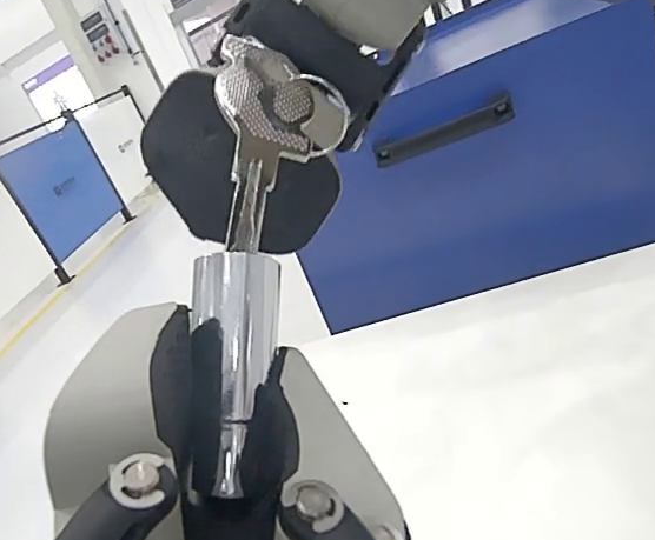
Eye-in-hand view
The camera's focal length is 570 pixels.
- real distance pixel <207, 390> to the chrome lock at <236, 304>: 1.9 cm
- nearest to cam (pixel <342, 259>|the chrome lock at <236, 304>): the chrome lock at <236, 304>
- depth at pixel <581, 177>: 64.2 cm
- range offset pixel <22, 6> behind pixel <440, 427>: 481.7 cm
